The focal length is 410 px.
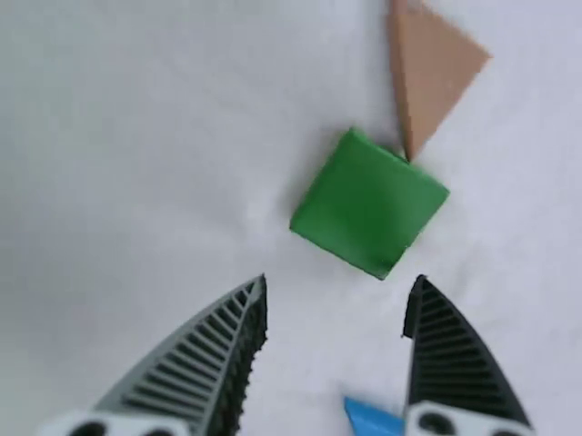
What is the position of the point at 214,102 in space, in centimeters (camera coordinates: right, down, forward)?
(-2.2, -3.3, 11.8)

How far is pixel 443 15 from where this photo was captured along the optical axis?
0.109 meters

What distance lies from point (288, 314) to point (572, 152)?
103 mm

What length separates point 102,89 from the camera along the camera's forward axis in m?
0.117

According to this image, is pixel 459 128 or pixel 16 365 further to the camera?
pixel 16 365

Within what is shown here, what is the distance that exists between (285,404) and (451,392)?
91mm

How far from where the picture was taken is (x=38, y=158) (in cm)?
12.5

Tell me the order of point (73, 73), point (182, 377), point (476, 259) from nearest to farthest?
point (182, 377), point (73, 73), point (476, 259)

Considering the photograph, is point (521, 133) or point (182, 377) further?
point (521, 133)

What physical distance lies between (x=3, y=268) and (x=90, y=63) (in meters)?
0.077

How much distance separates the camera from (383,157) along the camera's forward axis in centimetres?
11.5

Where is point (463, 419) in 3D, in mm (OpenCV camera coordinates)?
(31, 36, 74)

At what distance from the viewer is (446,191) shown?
0.118m

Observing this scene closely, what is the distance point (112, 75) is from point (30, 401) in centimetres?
13.0

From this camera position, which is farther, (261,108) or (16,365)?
(16,365)

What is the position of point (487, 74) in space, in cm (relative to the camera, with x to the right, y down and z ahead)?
(5.5, -4.0, 11.5)

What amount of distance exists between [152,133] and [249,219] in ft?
0.127

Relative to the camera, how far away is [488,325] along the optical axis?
0.145 meters

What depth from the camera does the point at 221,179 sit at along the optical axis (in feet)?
0.415

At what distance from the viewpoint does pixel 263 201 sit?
129 millimetres

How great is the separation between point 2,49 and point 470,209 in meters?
0.145

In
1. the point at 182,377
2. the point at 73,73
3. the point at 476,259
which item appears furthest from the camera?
the point at 476,259

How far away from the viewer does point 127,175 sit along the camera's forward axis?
0.126 m
